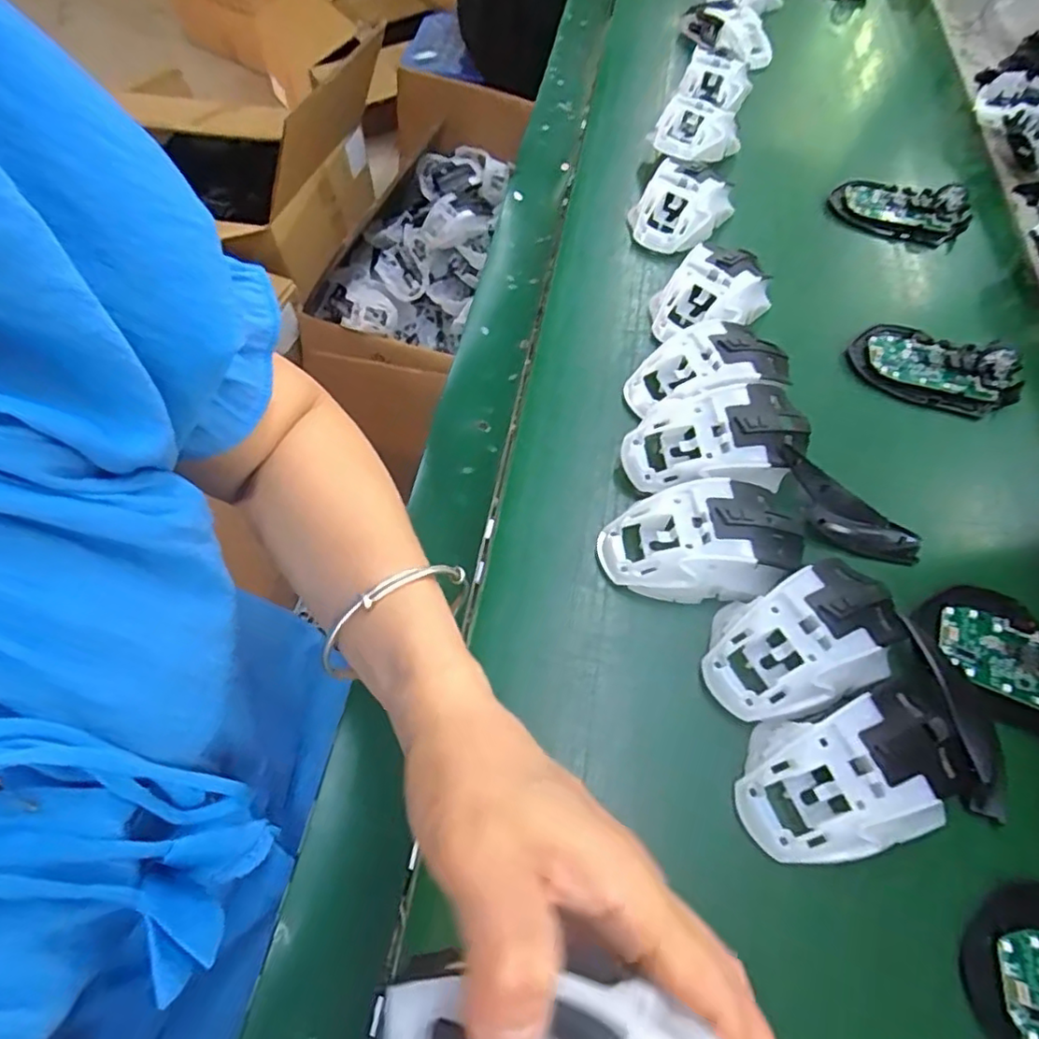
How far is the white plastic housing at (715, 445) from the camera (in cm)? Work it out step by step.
Opposite edges: (622, 440), (808, 436)
True size ≈ 11.5 cm
Size in pixels = sqrt((808 - 622)^2 + (440 - 436)^2) = 186 px
Focal length ≈ 620 px
Depth = focal length * true size / size in pixels = 620 * 11.5 / 186 = 38.3 cm
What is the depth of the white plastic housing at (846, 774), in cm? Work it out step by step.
Opposite edges: (734, 808), (949, 735)
True size ≈ 10.7 cm
Size in pixels = sqrt((949 - 734)^2 + (808 - 735)^2) = 227 px
Depth = focal length * true size / size in pixels = 620 * 10.7 / 227 = 29.2 cm
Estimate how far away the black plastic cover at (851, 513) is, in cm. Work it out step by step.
Opposite edges: (784, 460), (918, 556)
True size ≈ 10.0 cm
Size in pixels = sqrt((918 - 784)^2 + (556 - 460)^2) = 165 px
Depth = focal length * true size / size in pixels = 620 * 10.0 / 165 = 37.6 cm
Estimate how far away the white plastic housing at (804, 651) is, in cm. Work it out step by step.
Opposite edges: (706, 688), (891, 596)
True size ≈ 10.8 cm
Size in pixels = sqrt((891 - 706)^2 + (688 - 596)^2) = 207 px
Depth = focal length * true size / size in pixels = 620 * 10.8 / 207 = 32.3 cm
